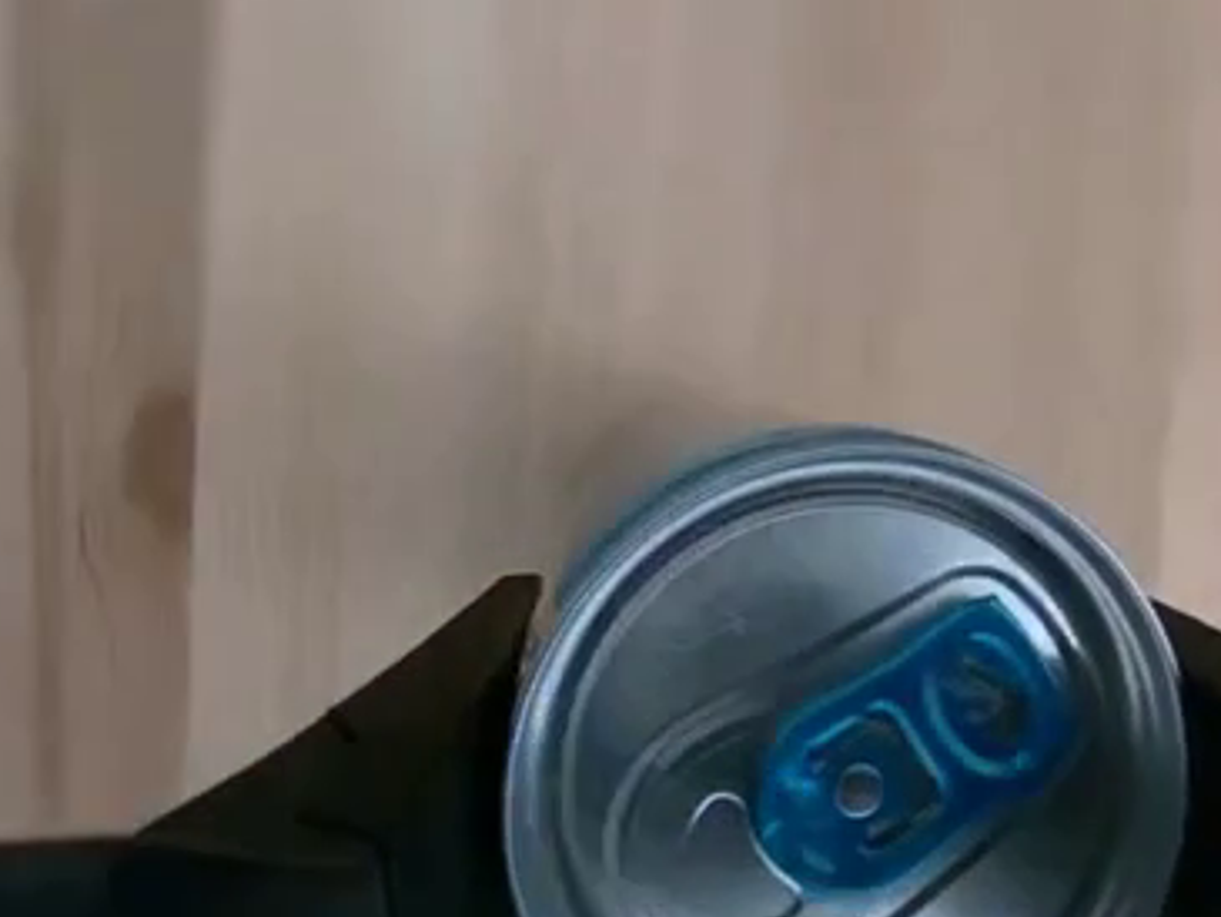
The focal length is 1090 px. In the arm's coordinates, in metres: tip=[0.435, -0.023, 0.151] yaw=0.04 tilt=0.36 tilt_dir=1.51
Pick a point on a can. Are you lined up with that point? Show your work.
Can: at (844, 758)
Where the gripper would land: (847, 620)
Offset right in the image ≈ -0.003 m
Offset up in the image ≈ -0.007 m
Image right, in the arm's axes = (cos(yaw), sin(yaw)) = (cos(0.04), sin(0.04)) = (0.999, 0.040)
Image up, in the arm's axes = (-sin(yaw), cos(yaw)) = (-0.040, 0.999)
Move = offset right × image right + offset up × image up = -0.003 × (0.999, 0.040) + (-0.007) × (-0.040, 0.999) = (-0.003, -0.007) m
Goal = tip + move = (0.435, -0.023) + (-0.003, -0.007) = (0.432, -0.030) m
Distance to move = √((-0.003)² + (-0.007)²) = 0.008 m
Lined up (within 0.02 m)? 0.008 < 0.02, so yes
